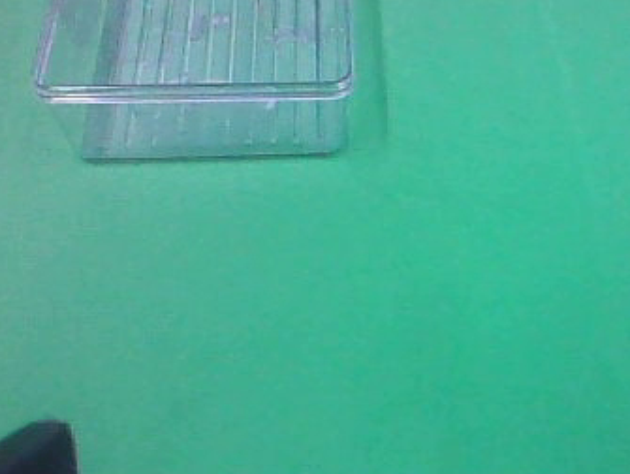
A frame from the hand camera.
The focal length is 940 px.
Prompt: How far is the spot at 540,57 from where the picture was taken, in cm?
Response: 47 centimetres

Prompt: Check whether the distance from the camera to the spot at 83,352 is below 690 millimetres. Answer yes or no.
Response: Yes

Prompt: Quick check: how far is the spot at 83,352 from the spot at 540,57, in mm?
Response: 261 millimetres

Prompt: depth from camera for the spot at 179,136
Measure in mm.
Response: 429 millimetres

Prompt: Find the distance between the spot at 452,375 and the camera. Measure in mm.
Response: 367 millimetres

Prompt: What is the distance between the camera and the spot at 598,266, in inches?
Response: 16 inches

